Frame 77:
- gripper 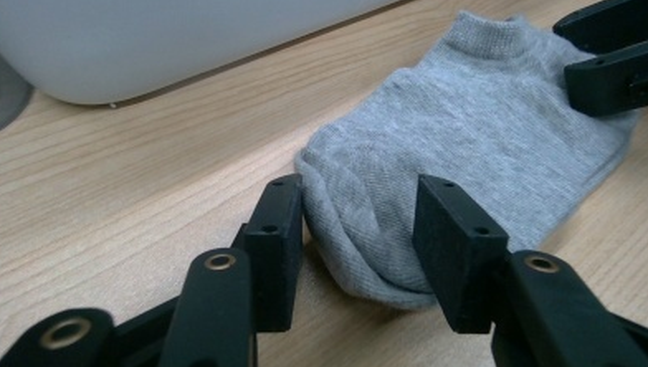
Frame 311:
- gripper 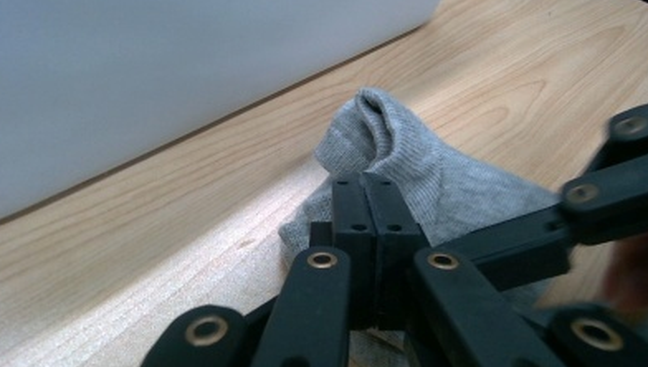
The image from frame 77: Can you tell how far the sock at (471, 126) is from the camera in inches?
5.0
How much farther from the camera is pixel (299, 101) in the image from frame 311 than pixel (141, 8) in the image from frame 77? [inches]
2.6
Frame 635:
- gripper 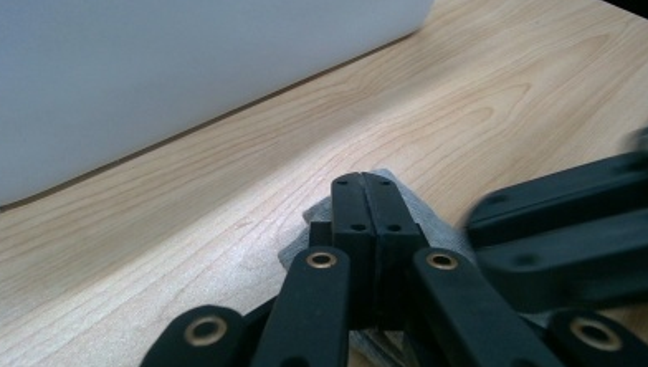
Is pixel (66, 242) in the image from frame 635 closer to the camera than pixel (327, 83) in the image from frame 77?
Yes.
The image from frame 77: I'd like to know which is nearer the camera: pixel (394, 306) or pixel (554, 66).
pixel (394, 306)
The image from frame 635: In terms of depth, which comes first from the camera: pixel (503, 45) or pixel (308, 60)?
pixel (308, 60)
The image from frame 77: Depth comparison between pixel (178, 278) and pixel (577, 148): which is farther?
pixel (577, 148)
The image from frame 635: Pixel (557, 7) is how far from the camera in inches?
13.2
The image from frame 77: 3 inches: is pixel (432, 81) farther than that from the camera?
Yes.
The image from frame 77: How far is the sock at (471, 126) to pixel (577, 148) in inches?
1.7
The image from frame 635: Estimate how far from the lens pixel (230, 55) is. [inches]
6.0
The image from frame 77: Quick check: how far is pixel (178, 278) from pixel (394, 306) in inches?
2.4
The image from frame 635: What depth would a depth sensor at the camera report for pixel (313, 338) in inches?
1.6
